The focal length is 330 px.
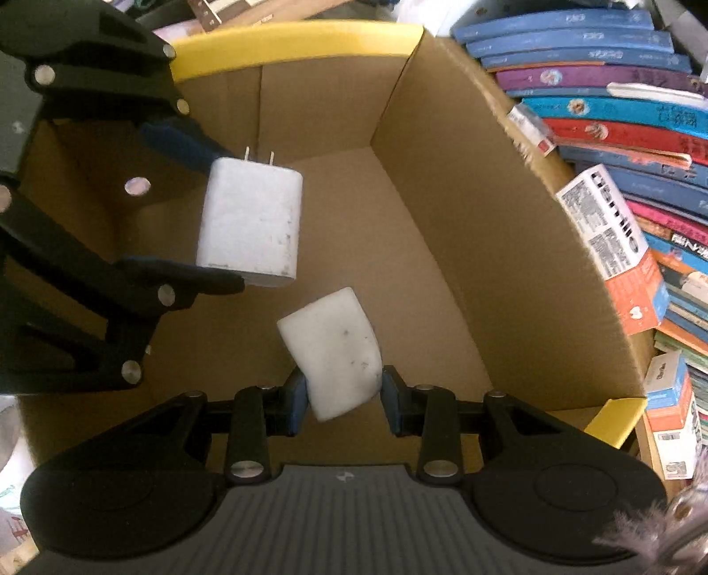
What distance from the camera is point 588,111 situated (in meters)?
0.20

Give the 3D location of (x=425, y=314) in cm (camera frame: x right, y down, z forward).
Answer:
(5.5, 1.3, 21.4)

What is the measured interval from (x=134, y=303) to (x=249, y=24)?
0.30 meters

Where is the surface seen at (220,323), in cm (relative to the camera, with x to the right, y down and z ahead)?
(-7.2, 1.7, 18.6)

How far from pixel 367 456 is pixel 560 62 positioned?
36.9cm

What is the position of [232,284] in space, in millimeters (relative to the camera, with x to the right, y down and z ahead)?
(-45, -4, 130)

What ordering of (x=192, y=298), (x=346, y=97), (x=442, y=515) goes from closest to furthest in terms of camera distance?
1. (x=442, y=515)
2. (x=192, y=298)
3. (x=346, y=97)

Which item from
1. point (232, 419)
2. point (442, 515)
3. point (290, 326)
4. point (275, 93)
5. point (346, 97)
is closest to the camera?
point (442, 515)

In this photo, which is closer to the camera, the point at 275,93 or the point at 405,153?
the point at 275,93

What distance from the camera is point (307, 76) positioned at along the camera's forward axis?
165 millimetres

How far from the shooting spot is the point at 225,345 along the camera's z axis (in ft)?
0.60

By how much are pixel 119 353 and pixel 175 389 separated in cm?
10.7

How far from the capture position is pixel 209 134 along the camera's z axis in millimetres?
171

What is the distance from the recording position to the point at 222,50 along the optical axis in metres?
0.12

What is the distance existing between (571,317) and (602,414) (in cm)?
4.8

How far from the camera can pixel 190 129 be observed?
11.0 cm

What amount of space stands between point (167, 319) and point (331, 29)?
0.19 m

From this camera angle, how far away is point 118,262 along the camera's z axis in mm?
84

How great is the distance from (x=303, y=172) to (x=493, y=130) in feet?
0.46

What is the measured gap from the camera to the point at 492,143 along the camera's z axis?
142 mm

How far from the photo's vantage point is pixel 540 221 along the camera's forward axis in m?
0.13

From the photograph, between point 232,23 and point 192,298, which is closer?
point 192,298
